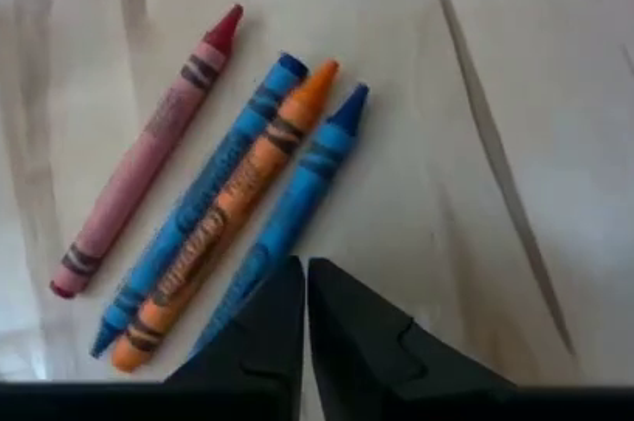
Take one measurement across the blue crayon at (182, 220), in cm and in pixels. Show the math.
Real size ≈ 9.1 cm
Opposite edges: (91, 349), (297, 60)
Size in pixels = √((297 - 91)² + (349 - 60)²) = 355 px
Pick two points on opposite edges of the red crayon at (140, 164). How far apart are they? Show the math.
Real size ≈ 9.3 cm
Opposite edges: (58, 295), (240, 7)
Size in pixels = √((240 - 58)² + (295 - 7)²) = 341 px
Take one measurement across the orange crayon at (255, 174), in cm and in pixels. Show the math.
Real size ≈ 9.1 cm
Opposite edges: (119, 367), (335, 62)
Size in pixels = √((335 - 119)² + (367 - 62)²) = 374 px
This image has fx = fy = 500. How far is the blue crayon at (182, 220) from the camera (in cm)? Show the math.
Depth = focal length · real size / size in pixels = 500 · 9.1 / 355 = 12.8 cm
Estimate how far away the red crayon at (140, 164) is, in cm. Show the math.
Depth = focal length · real size / size in pixels = 500 · 9.3 / 341 = 13.6 cm
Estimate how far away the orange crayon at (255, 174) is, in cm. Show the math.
Depth = focal length · real size / size in pixels = 500 · 9.1 / 374 = 12.2 cm
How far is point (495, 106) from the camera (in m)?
0.11
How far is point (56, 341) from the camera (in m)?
0.14
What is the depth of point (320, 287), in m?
0.09
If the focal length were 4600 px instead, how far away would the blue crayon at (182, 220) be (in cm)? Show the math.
Depth = focal length · real size / size in pixels = 4600 · 9.1 / 355 = 117.9 cm
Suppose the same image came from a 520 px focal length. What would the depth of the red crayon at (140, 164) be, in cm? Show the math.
Depth = focal length · real size / size in pixels = 520 · 9.3 / 341 = 14.2 cm
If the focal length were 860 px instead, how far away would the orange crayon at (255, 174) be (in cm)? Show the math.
Depth = focal length · real size / size in pixels = 860 · 9.1 / 374 = 20.9 cm
